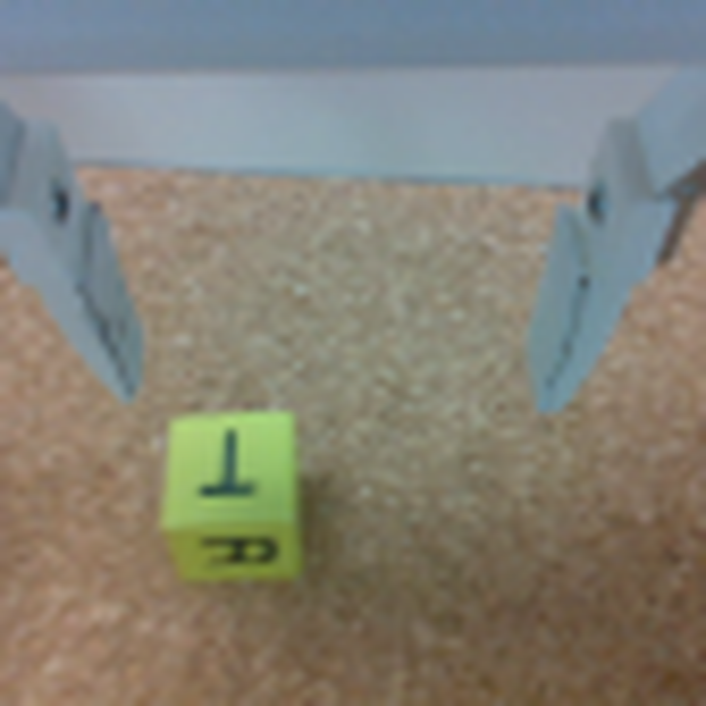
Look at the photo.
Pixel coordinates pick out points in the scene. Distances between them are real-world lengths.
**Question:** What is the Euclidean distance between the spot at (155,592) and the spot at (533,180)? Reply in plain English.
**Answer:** Approximately 211 mm.

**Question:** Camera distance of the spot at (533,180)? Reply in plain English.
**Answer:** 351 mm or so.

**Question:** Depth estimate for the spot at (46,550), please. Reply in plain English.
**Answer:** The depth is 256 mm.

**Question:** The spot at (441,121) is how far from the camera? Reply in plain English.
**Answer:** It's 332 mm away.

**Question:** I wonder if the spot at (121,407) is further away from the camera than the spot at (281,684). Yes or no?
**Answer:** yes

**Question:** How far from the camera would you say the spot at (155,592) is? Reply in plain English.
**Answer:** It's 249 mm away.

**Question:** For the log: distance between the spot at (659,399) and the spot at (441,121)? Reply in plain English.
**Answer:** Somewhere around 129 mm.

